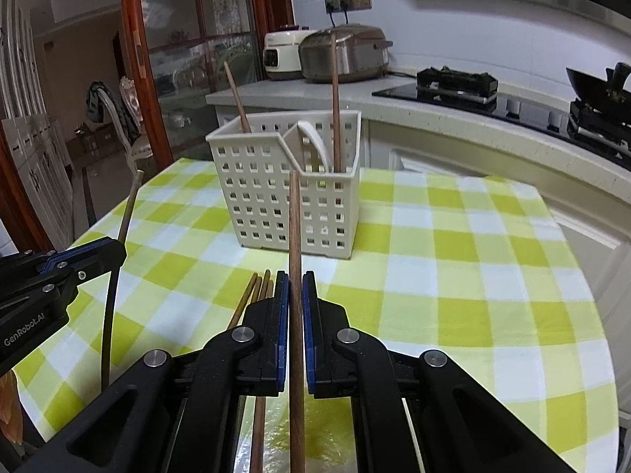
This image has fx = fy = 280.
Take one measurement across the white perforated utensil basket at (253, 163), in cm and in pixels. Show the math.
Physical size ≈ 16.2 cm
Opposite edges: (280, 249), (284, 111)
Size in the image = sqrt((284 - 280)^2 + (249 - 111)^2) = 138 px
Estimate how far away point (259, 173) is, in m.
0.276
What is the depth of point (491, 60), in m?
0.709
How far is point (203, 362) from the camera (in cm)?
6.6
